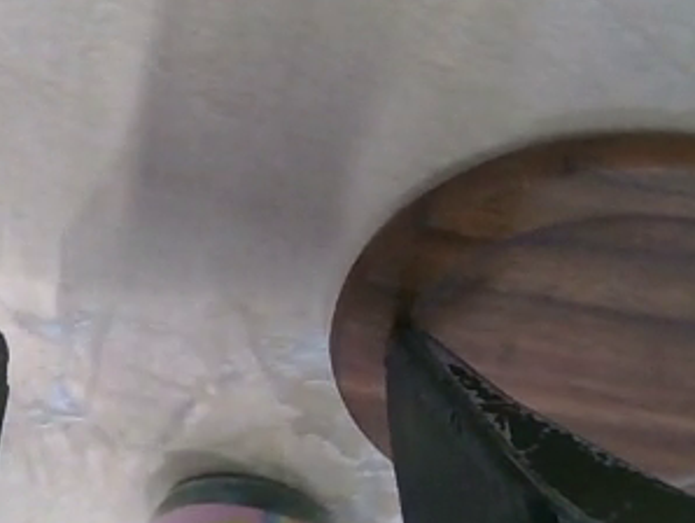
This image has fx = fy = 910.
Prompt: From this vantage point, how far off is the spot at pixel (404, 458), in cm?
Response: Approximately 13.5 cm.

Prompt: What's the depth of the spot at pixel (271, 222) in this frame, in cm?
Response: Approximately 14.6 cm.

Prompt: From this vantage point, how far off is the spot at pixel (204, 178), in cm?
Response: Approximately 14.0 cm.

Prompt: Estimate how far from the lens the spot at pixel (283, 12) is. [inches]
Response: Approximately 4.7 in.

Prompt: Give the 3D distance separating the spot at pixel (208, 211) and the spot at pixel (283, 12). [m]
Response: Approximately 0.039 m.

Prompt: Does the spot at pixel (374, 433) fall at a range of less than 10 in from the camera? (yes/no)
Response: Yes.

